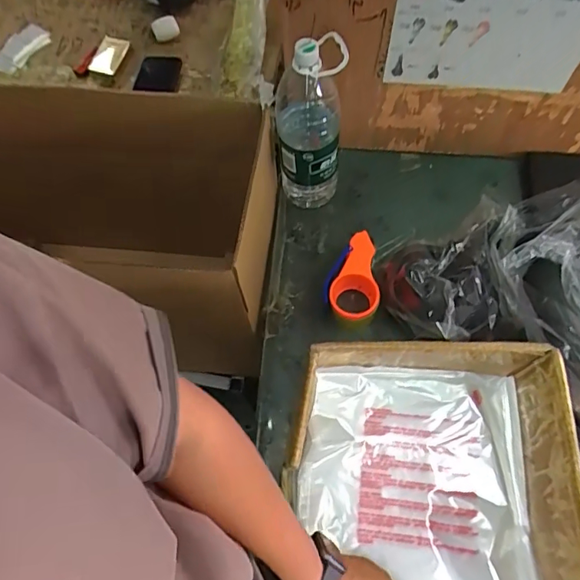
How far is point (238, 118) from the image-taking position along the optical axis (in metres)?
0.789

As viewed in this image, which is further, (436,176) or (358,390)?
(436,176)

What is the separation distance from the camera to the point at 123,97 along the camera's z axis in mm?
746

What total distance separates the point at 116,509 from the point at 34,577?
0.054m

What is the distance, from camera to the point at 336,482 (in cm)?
65.5

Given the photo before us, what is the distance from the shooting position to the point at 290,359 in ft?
2.639

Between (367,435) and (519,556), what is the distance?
0.226 meters

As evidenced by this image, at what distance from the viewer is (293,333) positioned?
0.813 meters

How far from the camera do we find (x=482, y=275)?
745mm

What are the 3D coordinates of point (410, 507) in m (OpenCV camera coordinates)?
(0.159, 0.287, 0.645)

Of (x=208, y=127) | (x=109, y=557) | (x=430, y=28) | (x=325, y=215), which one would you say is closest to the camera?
(x=109, y=557)

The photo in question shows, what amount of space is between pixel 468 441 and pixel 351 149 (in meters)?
0.545

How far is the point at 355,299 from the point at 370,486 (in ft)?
1.028

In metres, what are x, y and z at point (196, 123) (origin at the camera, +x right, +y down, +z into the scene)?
(-0.153, -0.273, 0.803)

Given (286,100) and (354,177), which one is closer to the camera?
(286,100)

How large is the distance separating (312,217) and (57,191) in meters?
0.517

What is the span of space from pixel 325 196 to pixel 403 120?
0.193 m

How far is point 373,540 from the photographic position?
0.633 m

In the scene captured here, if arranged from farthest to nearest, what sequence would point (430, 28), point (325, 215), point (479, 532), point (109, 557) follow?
point (325, 215)
point (430, 28)
point (479, 532)
point (109, 557)

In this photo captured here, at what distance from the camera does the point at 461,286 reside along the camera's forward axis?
2.357ft

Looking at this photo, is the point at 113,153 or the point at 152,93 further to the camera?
the point at 113,153

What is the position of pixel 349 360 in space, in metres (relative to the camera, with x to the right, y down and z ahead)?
(0.076, 0.090, 0.627)

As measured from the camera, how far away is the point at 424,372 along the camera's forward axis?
2.201 feet
